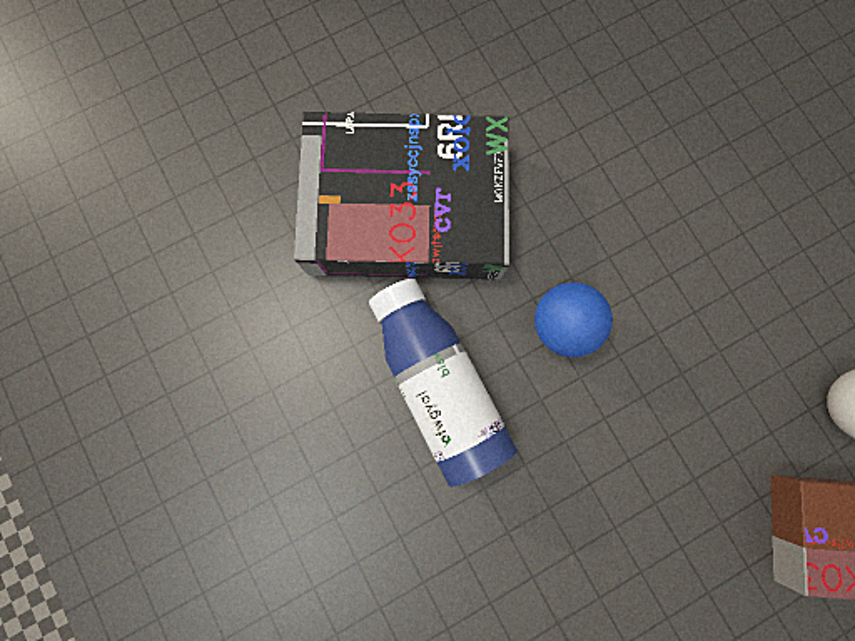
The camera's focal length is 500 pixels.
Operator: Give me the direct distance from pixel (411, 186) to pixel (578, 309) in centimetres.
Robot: 11cm.
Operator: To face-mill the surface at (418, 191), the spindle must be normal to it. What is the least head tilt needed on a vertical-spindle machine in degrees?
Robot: 0°.
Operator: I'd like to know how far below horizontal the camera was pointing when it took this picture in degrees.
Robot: 81°.
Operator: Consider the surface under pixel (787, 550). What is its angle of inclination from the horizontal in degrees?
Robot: 90°.
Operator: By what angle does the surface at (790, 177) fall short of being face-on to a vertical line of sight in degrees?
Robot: 0°.
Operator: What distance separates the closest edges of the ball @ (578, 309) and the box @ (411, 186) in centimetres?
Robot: 3cm.
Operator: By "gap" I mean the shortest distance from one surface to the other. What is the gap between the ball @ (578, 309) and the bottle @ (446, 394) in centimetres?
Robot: 4cm.
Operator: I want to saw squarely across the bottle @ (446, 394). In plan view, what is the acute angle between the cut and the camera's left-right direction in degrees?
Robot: 31°.
